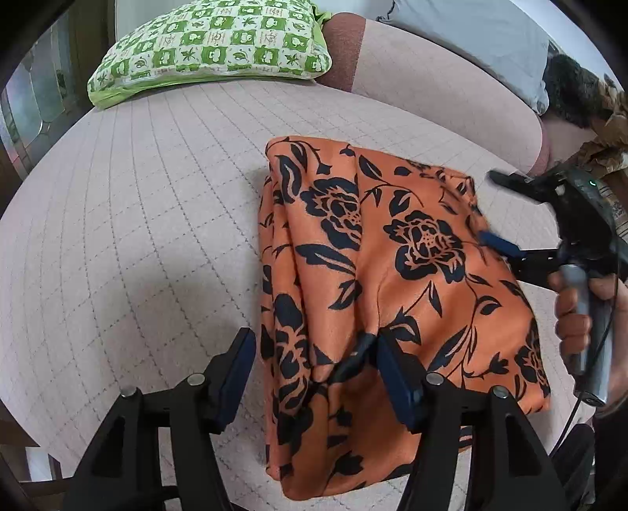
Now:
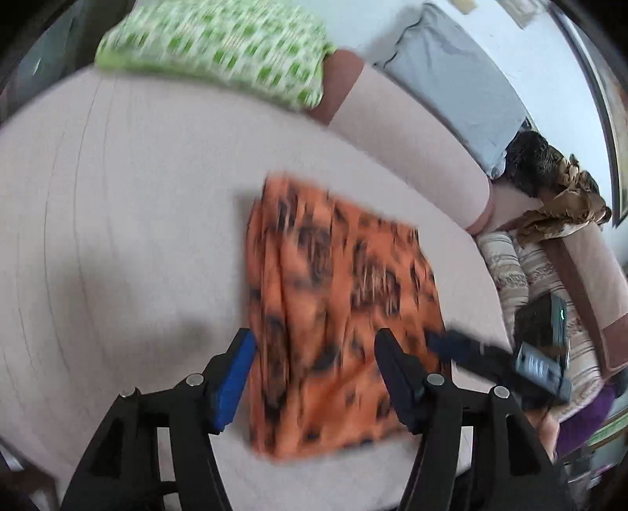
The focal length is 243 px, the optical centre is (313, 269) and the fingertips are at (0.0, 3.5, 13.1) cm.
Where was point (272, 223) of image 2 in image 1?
[277, 191]
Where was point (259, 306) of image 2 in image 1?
[270, 293]
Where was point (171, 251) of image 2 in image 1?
[183, 250]
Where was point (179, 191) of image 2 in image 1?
[187, 187]
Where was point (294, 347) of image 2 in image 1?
[315, 338]
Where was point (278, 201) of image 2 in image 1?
[281, 162]
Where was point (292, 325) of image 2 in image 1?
[311, 310]
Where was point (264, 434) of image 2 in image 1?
[278, 455]
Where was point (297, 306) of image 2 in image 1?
[316, 285]
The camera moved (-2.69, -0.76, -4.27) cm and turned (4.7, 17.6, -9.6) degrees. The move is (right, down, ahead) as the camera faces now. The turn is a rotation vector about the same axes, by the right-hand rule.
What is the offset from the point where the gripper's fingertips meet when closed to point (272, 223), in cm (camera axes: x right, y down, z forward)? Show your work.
Same point in image 1: (277, 191)
Lens distortion: small
Without the rotation = (277, 191) rotated by (-4.7, -17.6, 9.6) degrees = (210, 195)
Disparity in x = 210 − 272 = -62 px
Pixels from centre = 210 − 313 = -103 px
Depth = (focal length × move right − pixels from centre × move ahead) ÷ disparity = (243 × (-2.69) − (-103) × (-4.27)) ÷ (-62) = (-653.67 − 439.81) ÷ (-62) = -1093.48 ÷ (-62) = 17.6 cm
Right of the camera = (x − centre x) × depth ÷ focal length = (272 − 313) × 17.6 ÷ 243 = -3.0 cm
Down from the camera = (y − centre y) × depth ÷ focal length = (223 − 269) × 17.6 ÷ 243 = -3.3 cm
From the fingertips = (right, down, depth) − fingertips = (-3.0, -3.3, 17.6) − (0.0, 3.5, 13.1) = (-3.0, -6.8, 4.5) cm
Is that point where the fingertips would close? no
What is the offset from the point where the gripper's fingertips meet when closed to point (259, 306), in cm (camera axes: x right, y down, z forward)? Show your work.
Same point in image 1: (270, 293)
Lens distortion: small
Without the rotation = (270, 293) rotated by (-4.7, -17.6, 9.6) degrees = (179, 302)
Disparity in x = 179 − 259 = -80 px
Pixels from centre = 179 − 313 = -134 px
Depth = (focal length × move right − pixels from centre × move ahead) ÷ disparity = (243 × (-2.69) − (-134) × (-4.27)) ÷ (-80) = (-653.67 − 572.18) ÷ (-80) = -1225.85 ÷ (-80) = 15.3 cm
Right of the camera = (x − centre x) × depth ÷ focal length = (259 − 313) × 15.3 ÷ 243 = -3.4 cm
Down from the camera = (y − centre y) × depth ÷ focal length = (306 − 269) × 15.3 ÷ 243 = 2.3 cm
From the fingertips = (right, down, depth) − fingertips = (-3.4, 2.3, 15.3) − (0.0, 3.5, 13.1) = (-3.4, -1.2, 2.2) cm
Is that point where the fingertips would close? no
